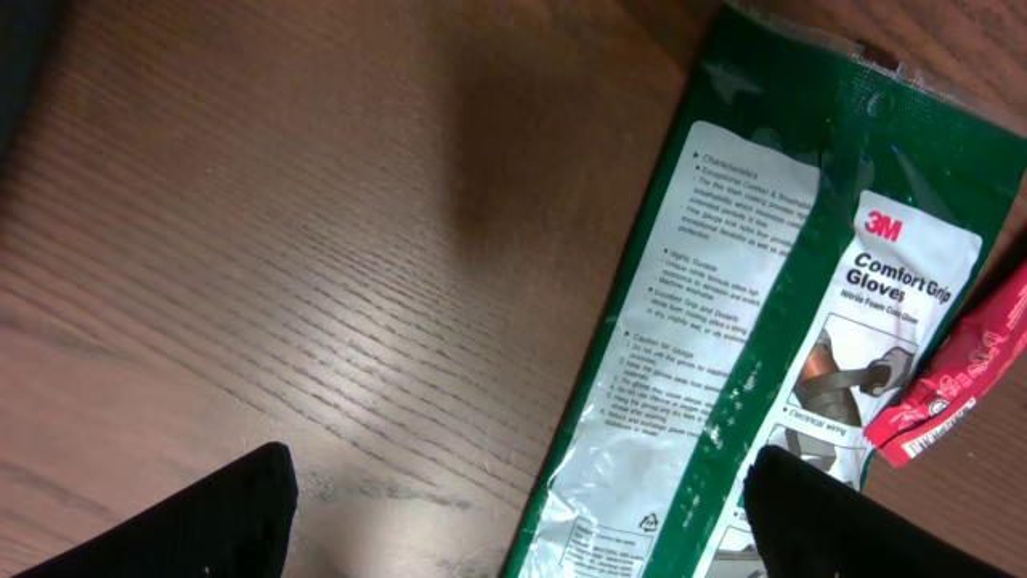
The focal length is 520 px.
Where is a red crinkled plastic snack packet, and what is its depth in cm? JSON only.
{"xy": [982, 347], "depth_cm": 20.1}
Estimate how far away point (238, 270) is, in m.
0.192
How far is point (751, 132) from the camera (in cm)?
18.4
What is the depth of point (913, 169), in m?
0.192
